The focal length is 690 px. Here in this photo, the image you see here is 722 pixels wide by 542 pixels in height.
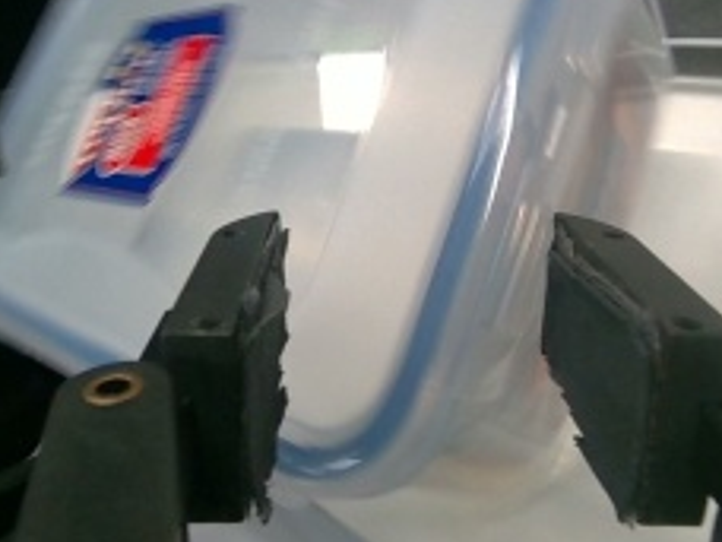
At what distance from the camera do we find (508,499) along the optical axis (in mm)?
344

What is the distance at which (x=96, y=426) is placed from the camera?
0.206 ft

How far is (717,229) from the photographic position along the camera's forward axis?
1.246 ft

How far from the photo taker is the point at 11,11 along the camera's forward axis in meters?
1.044

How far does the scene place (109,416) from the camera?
2.52 inches

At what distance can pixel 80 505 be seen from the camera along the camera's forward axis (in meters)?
0.054

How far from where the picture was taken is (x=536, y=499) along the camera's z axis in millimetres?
338

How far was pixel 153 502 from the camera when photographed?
0.054 m

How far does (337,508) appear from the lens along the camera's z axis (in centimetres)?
38.9
